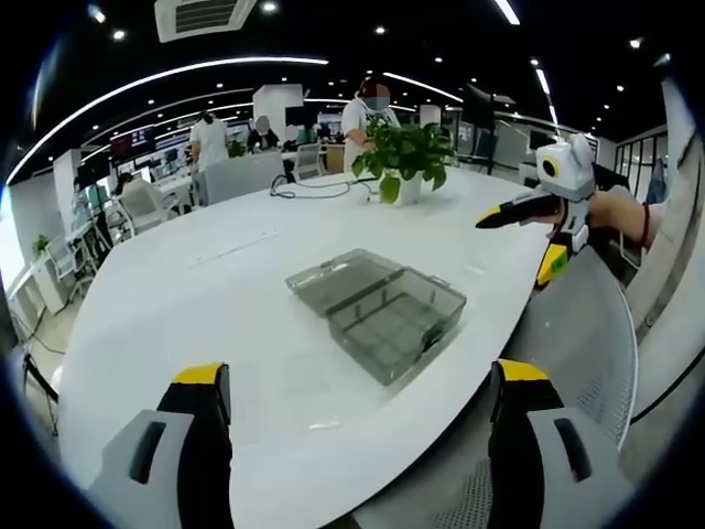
Q: how much deeper in the frame is the point at [264, 240] than the box located at [380, 310]
Reply in plain English.
A: The extra depth of the point at [264, 240] over the box located at [380, 310] is 22.1 centimetres.
Q: distance from camera to the point at [459, 92]? Reply in plain English.
A: Judging by eye, the point at [459, 92] is 425.9 centimetres from the camera.
Q: distance camera the point at [235, 362]
Reply in plain English.
A: The distance from the camera to the point at [235, 362] is 25.6 centimetres.
Q: What is the depth value of the point at [442, 92]? Reply in plain English.
A: Along the camera's viewing axis, the point at [442, 92] is 438.1 centimetres out.
